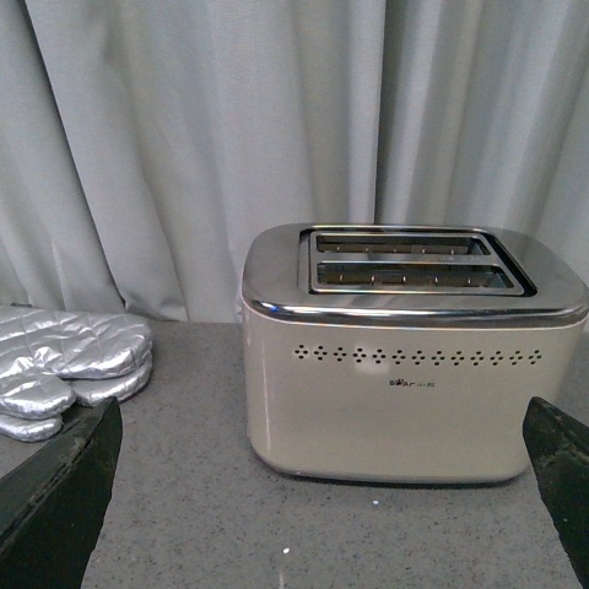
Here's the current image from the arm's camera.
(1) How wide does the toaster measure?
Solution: Somewhere near 9.1 inches.
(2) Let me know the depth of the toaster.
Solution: 13.0 inches from the camera.
